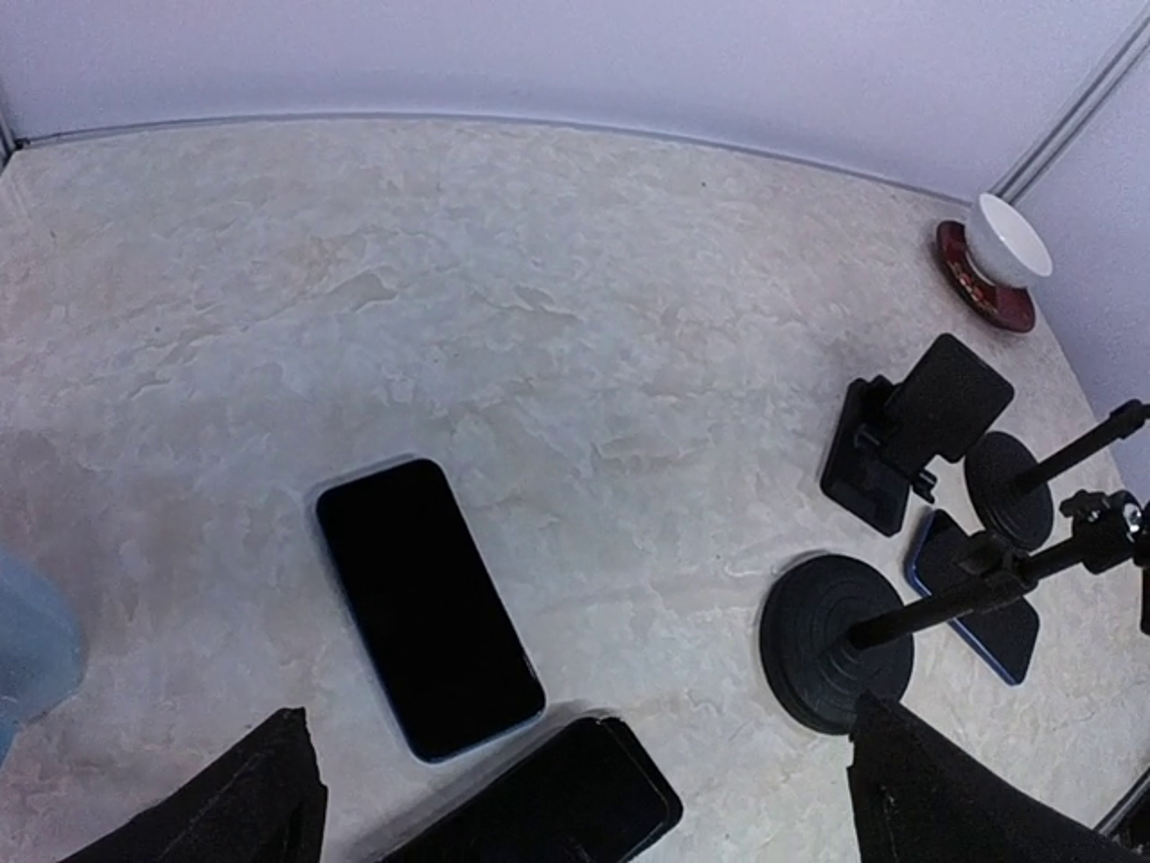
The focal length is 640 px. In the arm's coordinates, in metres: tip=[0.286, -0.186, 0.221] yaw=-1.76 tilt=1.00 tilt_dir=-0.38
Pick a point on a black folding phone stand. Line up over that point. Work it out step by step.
Black folding phone stand: at (892, 430)
Where the gripper would land: (458, 756)
Offset right in the image ≈ 0.261 m
Offset up in the image ≈ 0.184 m
Image right, in the arm's axes = (cos(yaw), sin(yaw)) = (cos(-1.76), sin(-1.76)) = (-0.188, -0.982)
Image up, in the arm's axes = (-sin(yaw), cos(yaw)) = (0.982, -0.188)
Move = offset right · image right + offset up · image up = 0.261 · (-0.188, -0.982) + 0.184 · (0.982, -0.188) = (0.132, -0.291) m
New position = tip + move = (0.286, -0.186) + (0.132, -0.291) = (0.418, -0.477) m
Length of the move = √(0.132² + (-0.291)²) = 0.320 m
Lined up before moving (within 0.02 m)? 0.320 ≥ 0.02, so no
